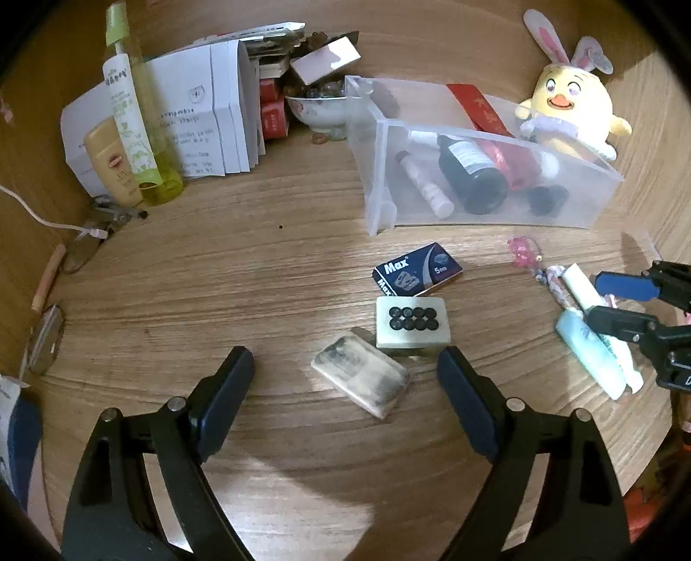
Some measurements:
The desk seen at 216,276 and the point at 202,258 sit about 0.9 inches from each other.
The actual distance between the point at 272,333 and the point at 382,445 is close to 3.0 inches.
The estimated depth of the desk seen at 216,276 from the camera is 6.0 inches.
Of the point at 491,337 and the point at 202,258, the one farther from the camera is the point at 202,258.
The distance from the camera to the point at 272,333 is 5.1 inches.
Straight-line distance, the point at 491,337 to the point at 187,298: 7.0 inches.
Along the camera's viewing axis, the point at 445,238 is 6.8 inches out.
